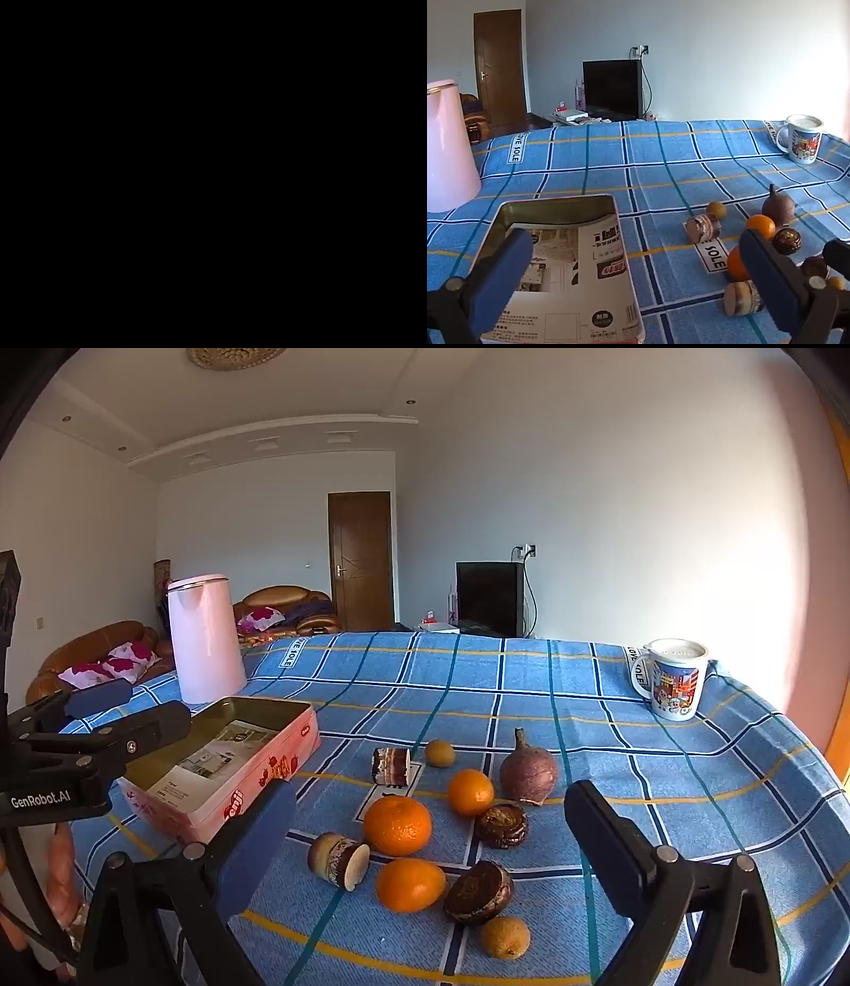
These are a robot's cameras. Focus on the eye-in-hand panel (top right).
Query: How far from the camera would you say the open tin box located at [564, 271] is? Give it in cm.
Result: The camera is 24.6 cm from the open tin box located at [564, 271].
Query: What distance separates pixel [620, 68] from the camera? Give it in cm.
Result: Its depth is about 174.2 cm.
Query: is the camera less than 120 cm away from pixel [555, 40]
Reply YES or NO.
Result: NO
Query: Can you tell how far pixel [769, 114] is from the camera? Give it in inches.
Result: Its depth is about 47.4 in.
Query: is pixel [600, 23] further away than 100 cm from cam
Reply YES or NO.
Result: YES
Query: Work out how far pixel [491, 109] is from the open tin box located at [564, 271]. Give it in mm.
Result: Around 4375 mm.
